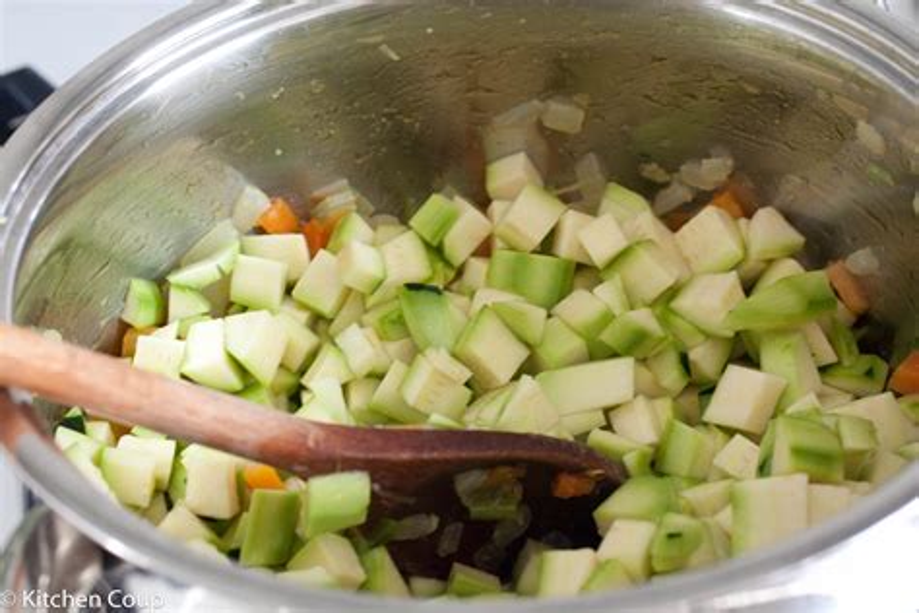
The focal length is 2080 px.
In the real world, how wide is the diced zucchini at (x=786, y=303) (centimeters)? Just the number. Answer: 1.1
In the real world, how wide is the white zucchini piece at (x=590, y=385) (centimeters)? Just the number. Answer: 1.1
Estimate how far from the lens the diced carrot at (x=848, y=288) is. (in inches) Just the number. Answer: 20.2
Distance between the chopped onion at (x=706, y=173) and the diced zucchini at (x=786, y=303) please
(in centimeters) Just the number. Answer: 5.0
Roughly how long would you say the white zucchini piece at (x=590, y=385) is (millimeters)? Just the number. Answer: 21
